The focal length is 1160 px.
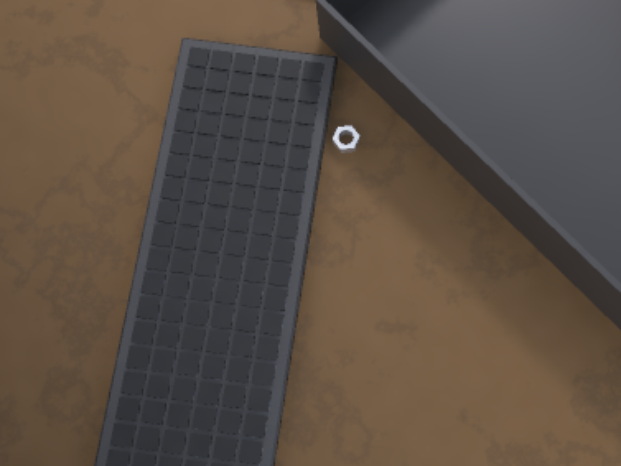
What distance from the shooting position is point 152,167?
3.125 ft

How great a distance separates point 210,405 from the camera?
888 mm

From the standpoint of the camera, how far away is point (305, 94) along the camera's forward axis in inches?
37.12

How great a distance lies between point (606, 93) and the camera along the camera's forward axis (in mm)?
944

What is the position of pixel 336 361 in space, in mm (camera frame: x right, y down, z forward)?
(21, 98, 905)

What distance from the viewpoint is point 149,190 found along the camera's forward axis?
3.110 feet

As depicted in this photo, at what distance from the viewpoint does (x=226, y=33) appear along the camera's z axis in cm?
97.9

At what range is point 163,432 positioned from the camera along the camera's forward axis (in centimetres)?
88.6

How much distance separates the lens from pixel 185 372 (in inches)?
35.14

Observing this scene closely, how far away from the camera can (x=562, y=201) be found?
92.3 cm
